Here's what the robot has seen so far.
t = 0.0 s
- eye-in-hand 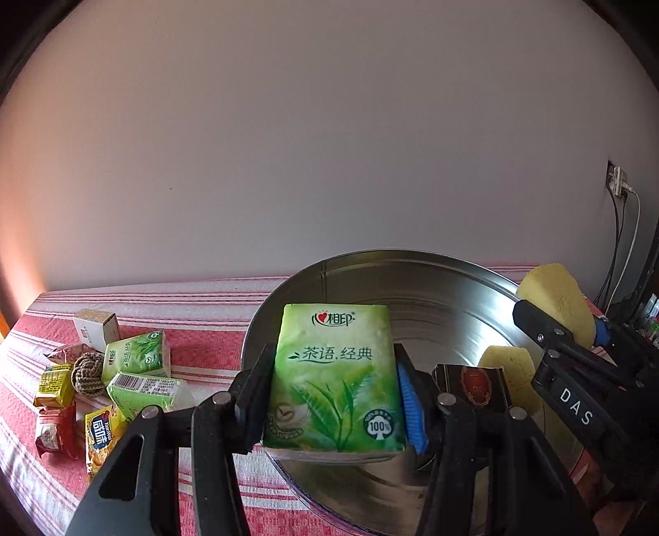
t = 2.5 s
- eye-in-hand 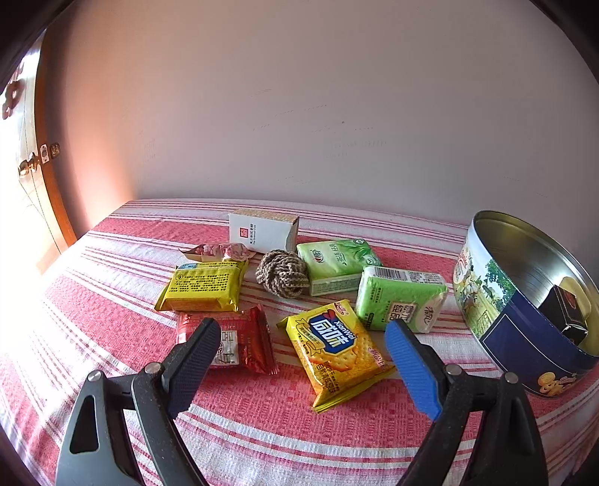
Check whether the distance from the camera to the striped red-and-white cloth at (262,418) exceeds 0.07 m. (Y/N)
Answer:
Y
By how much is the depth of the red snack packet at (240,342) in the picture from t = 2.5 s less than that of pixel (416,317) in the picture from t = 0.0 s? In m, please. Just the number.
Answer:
0.125
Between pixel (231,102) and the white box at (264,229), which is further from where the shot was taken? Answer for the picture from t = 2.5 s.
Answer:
pixel (231,102)
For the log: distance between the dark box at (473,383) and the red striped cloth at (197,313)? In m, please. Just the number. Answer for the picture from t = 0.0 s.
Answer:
0.290
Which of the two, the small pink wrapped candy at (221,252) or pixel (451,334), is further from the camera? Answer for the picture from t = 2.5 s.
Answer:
small pink wrapped candy at (221,252)
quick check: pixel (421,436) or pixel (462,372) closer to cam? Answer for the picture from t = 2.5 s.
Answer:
pixel (462,372)
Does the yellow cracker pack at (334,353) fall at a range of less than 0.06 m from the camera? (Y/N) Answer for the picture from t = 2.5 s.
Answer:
N
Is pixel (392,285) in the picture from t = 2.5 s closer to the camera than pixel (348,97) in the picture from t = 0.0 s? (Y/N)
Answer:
Y
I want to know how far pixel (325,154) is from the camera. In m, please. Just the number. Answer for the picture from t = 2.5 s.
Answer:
0.331
